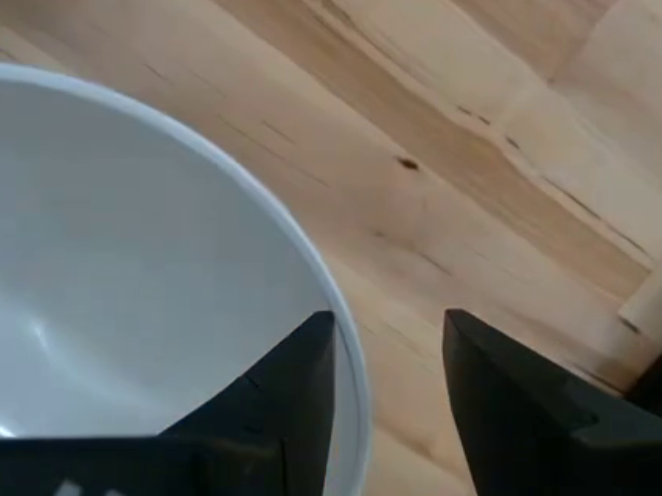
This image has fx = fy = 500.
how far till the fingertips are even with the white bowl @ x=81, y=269 Roughly 0.060 meters.
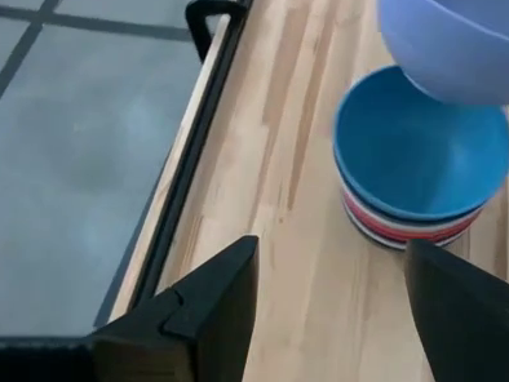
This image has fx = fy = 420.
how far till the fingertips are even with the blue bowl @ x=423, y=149 Roughly 0.308 meters.
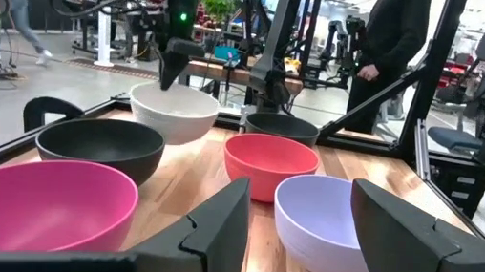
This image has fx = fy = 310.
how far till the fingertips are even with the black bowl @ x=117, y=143 Roughly 0.348 meters.
